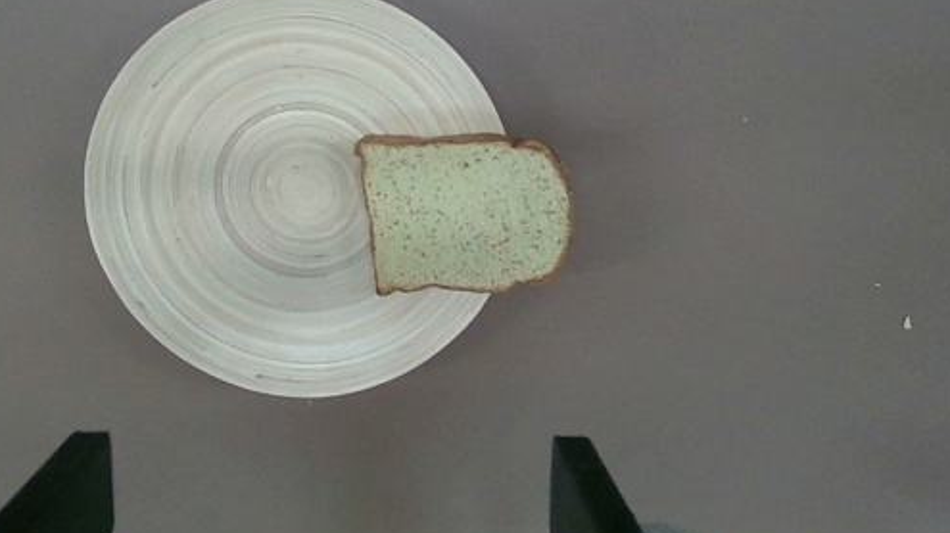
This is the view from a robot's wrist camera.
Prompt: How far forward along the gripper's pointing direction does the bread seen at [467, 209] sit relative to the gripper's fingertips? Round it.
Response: ~34 centimetres.

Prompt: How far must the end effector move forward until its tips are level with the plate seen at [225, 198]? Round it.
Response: ~38 centimetres.

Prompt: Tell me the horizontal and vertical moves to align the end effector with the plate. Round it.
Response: Left: 10 centimetres / up: 1 centimetre.

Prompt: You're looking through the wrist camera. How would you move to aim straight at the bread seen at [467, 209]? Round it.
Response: Right: 7 centimetres / up: 1 centimetre.

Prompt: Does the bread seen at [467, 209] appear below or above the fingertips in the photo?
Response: The bread seen at [467, 209] appears above the fingertips in the photo.

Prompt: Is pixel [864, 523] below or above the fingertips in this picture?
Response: Pixel [864, 523] appears below the fingertips in the picture.

